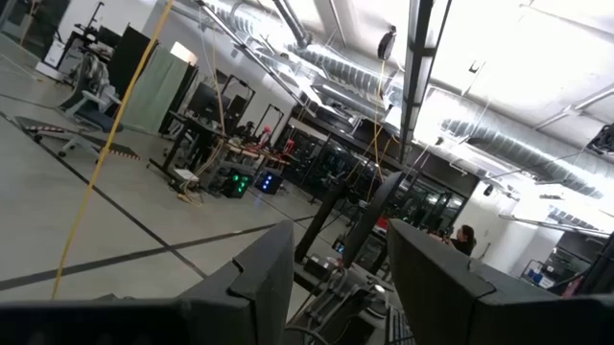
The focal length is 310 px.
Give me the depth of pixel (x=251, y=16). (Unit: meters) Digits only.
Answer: 5.005
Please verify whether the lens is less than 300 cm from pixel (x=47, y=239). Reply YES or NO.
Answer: YES
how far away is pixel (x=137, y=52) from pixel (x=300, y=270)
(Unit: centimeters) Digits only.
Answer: 490.1
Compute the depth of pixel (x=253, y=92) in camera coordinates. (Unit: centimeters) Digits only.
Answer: 536.1
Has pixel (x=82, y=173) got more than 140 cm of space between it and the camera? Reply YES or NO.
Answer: YES
